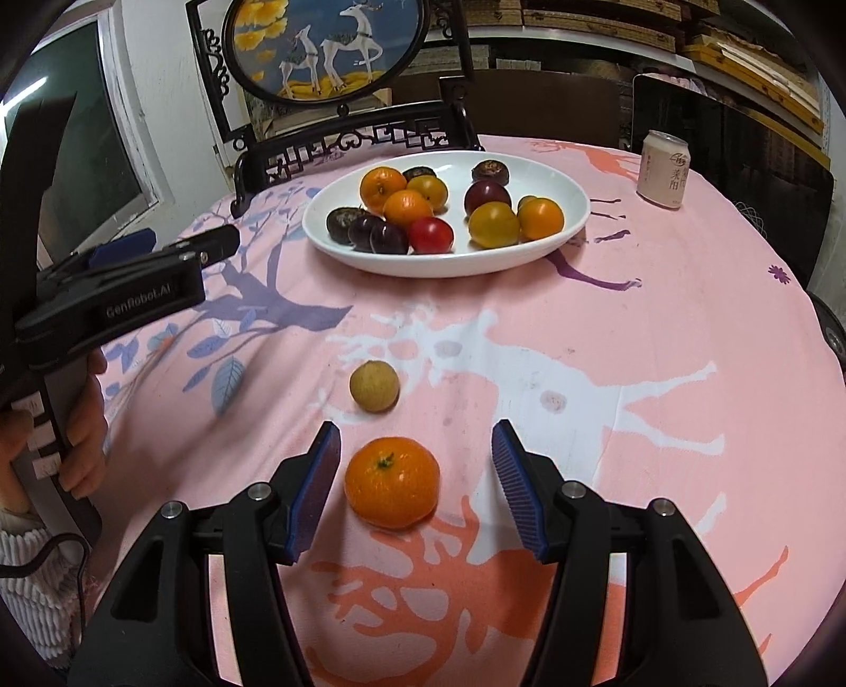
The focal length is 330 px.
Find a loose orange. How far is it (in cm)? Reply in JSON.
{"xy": [392, 481], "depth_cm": 11.0}
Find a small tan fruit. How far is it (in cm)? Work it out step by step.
Location: (374, 386)
Endpoints: (357, 368), (394, 405)
Apparent span = √((394 - 357)² + (405 - 368)²) = 52 px
Actual span ≈ 2.6 cm
Depth = focal length × actual span / apparent span = 330 × 2.6 / 52 = 16.5 cm
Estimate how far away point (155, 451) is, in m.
0.15
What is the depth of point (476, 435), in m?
0.14
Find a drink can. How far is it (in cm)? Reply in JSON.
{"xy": [664, 169], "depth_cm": 25.3}
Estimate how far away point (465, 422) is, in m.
0.15
